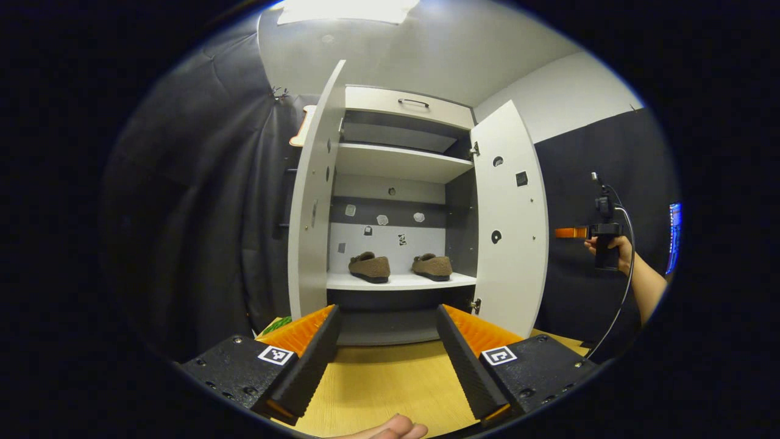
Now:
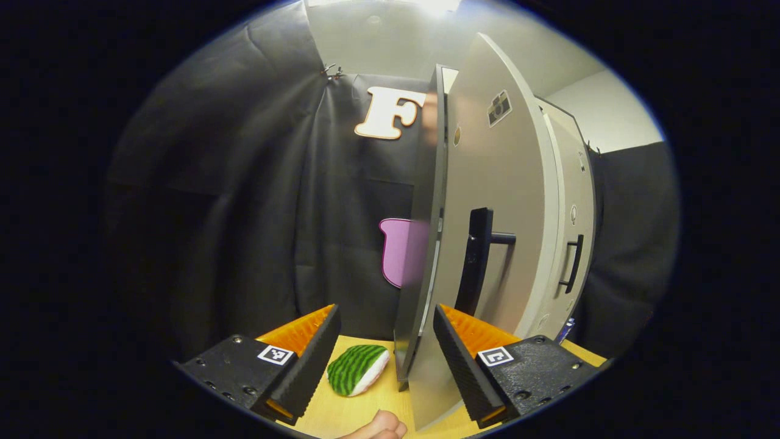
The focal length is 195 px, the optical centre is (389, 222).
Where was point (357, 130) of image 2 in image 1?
[291, 142]
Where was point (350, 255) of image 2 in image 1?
[285, 242]
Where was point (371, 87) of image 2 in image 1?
[306, 106]
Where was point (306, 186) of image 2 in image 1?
[251, 187]
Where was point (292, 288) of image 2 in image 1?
[239, 268]
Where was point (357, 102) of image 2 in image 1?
[294, 119]
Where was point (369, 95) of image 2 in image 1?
[304, 112]
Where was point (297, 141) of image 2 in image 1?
[246, 152]
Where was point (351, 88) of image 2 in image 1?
[292, 107]
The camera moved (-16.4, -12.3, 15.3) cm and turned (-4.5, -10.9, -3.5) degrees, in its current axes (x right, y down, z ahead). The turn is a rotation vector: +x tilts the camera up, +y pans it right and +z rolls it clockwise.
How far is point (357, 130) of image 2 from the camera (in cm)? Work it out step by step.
In image 1: (291, 142)
Lens distortion: too large to triangulate
Depth by eye ~ 65.7 cm
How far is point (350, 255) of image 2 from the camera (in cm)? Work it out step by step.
In image 1: (285, 242)
Lens distortion: too large to triangulate
Depth by eye ~ 69.0 cm
